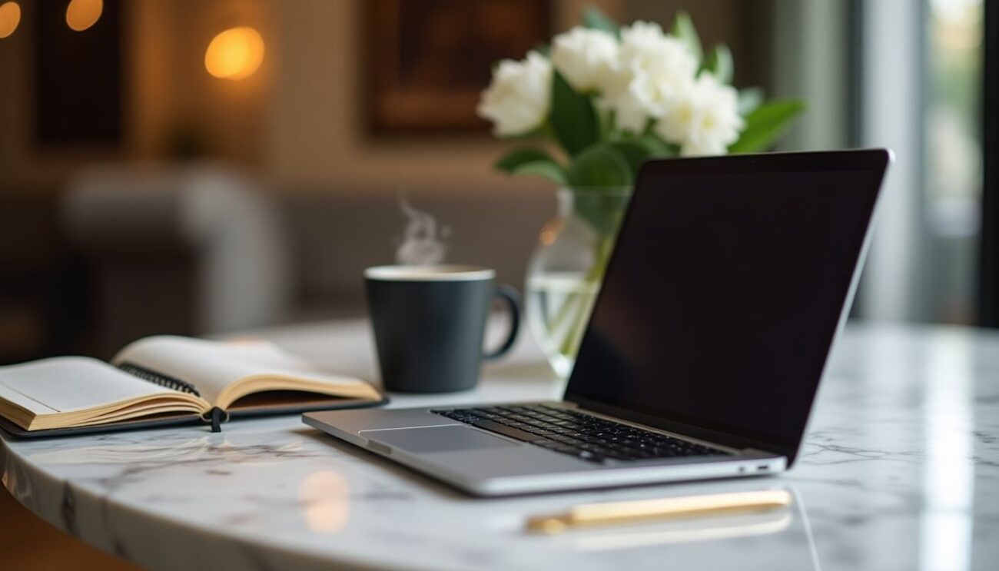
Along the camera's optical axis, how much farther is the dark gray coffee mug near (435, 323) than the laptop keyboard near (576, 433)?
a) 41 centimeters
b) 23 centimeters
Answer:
b
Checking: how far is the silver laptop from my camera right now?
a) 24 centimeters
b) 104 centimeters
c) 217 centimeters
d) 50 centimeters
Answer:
b
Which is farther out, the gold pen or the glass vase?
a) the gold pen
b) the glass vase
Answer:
b
